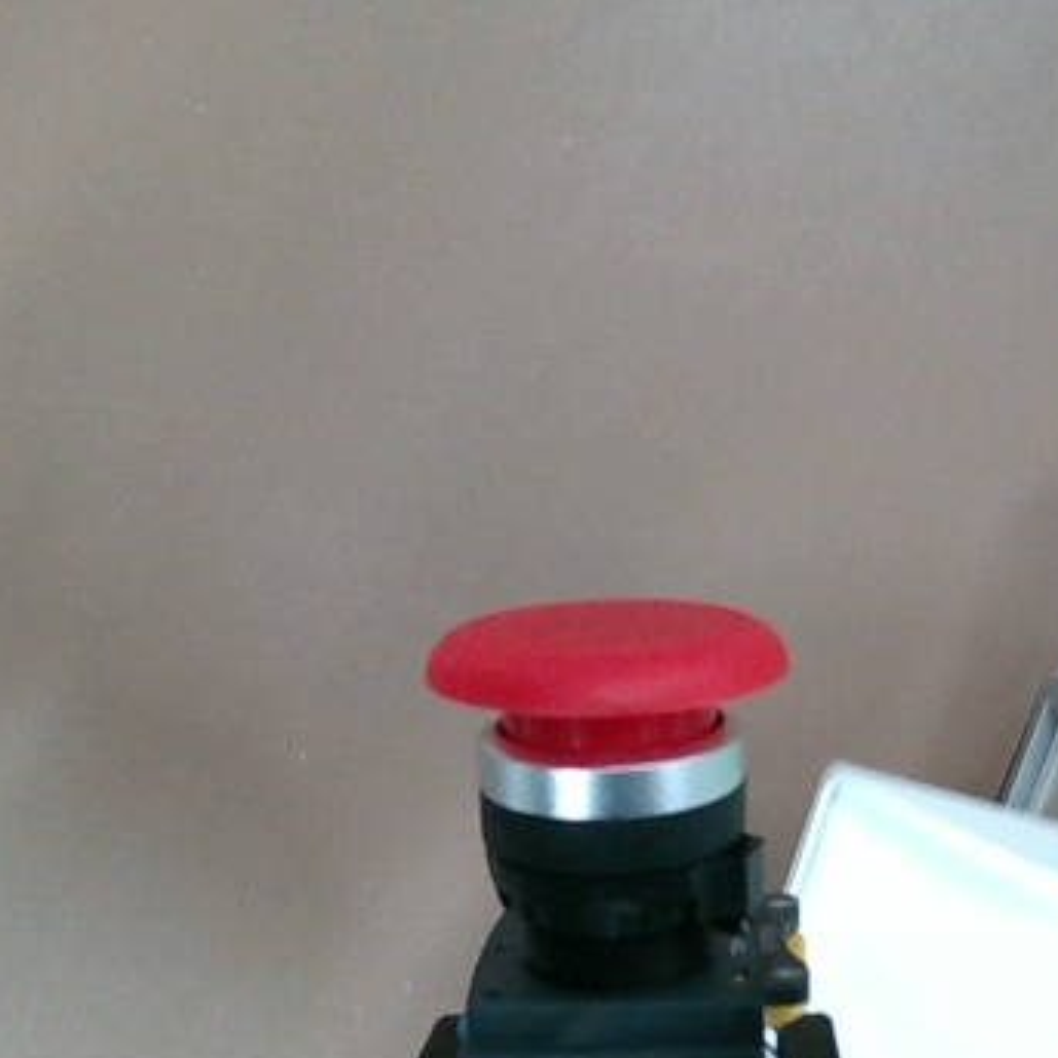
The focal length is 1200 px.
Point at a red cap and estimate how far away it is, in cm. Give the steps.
Location: (590, 680)
Edge pixels: (427, 681), (778, 681)
Span in the image = 778 - 427 = 351 px
True span: about 3.8 cm
Depth = focal length * true span / span in the image = 1200 * 3.8 / 351 = 13.0 cm
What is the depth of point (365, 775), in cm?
48.7
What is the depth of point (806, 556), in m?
0.455
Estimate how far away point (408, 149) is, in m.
0.421
